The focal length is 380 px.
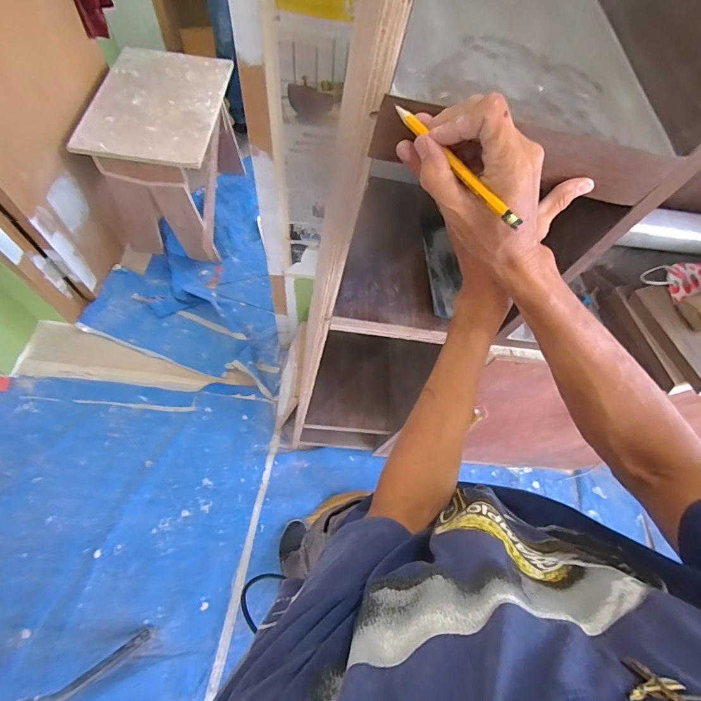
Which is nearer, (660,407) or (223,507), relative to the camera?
(660,407)

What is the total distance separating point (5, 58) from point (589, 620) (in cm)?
176.7

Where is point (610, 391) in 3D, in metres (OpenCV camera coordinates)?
(0.220, 0.035, 0.325)

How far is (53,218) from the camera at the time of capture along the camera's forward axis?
1317 millimetres

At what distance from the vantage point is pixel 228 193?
6.391 feet

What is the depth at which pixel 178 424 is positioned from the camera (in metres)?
1.423

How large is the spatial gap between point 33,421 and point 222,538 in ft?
2.744

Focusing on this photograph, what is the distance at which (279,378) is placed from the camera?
1.528m

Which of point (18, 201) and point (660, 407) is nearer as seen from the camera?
point (660, 407)

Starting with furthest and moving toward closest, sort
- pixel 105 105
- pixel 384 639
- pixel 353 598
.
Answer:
pixel 105 105 → pixel 353 598 → pixel 384 639

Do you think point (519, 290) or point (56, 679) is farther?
point (56, 679)

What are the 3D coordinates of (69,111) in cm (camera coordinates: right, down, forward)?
(-100.6, -85.7, 137.4)

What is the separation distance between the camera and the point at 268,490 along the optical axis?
1344 millimetres

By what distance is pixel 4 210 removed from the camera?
1180 millimetres

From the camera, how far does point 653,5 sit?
0.376 metres

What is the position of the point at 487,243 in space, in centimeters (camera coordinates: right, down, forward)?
(10.5, -8.1, 29.3)

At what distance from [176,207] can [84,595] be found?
4.479 feet

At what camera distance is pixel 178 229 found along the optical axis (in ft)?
5.283

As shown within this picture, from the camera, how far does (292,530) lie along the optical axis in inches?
52.04

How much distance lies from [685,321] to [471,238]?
0.506 metres

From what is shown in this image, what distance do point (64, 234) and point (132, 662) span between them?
139.3 centimetres

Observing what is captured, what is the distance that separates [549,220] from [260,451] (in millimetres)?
1249

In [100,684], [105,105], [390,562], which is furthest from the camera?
[105,105]
